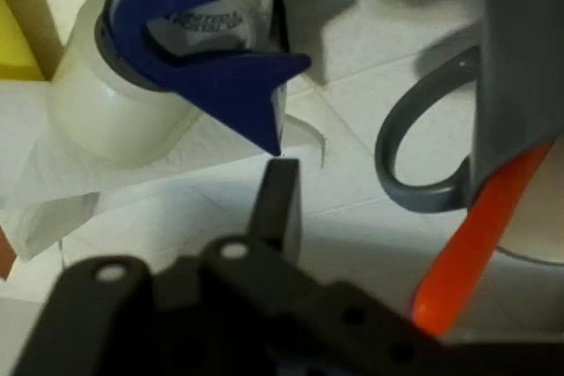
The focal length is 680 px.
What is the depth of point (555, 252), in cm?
24.9
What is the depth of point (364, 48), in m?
0.305
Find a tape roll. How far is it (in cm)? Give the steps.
Location: (126, 121)
Edges: (67, 45), (158, 158)
Size in pixels = sqrt((158 - 67)^2 + (158 - 45)^2) = 145 px
Physical size ≈ 5.9 cm
Distance from the camera = focal length * physical size / size in pixels = 680 * 5.9 / 145 = 27.7 cm
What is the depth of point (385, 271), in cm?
49.4
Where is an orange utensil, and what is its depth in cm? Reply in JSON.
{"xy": [457, 268], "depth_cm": 18.7}
